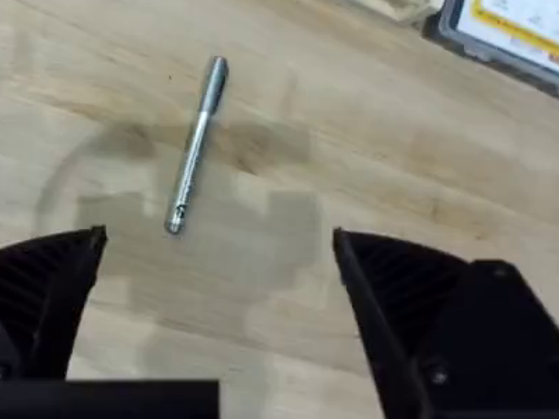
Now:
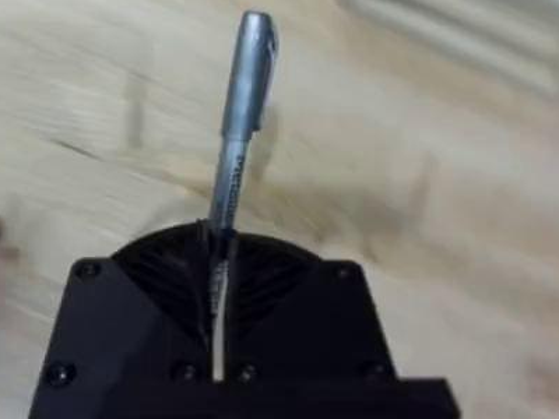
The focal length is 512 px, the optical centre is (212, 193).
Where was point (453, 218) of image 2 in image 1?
[313, 131]
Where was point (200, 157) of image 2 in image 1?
[88, 81]
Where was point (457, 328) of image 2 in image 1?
[318, 225]
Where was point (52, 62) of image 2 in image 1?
out of view
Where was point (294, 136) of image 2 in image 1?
[173, 59]
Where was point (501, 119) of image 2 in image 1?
[352, 43]
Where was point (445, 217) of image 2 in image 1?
[307, 130]
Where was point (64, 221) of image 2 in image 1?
out of view
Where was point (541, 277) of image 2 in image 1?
[384, 178]
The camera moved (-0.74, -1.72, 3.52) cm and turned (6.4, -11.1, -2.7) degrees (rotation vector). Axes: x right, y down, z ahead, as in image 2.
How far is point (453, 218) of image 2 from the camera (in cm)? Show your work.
In image 1: (313, 131)
Lens distortion: small
Without the rotation = (313, 131) rotated by (-6.4, 11.1, 2.7) degrees = (422, 194)
Parallax in x = 422 - 453 = -31 px
Pixels from centre = 422 - 212 = 210 px
Depth = (focal length * move right - pixels from centre * move ahead) / parallax = (512 * (-0.74) - 210 * 3.52) / (-31) = (-378.88 - 739.2) / (-31) = -1118.08 / (-31) = 36.1 cm
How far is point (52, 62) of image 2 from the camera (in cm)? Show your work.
In image 1: out of view, so can't triangulate
Depth ~ 36.1 cm
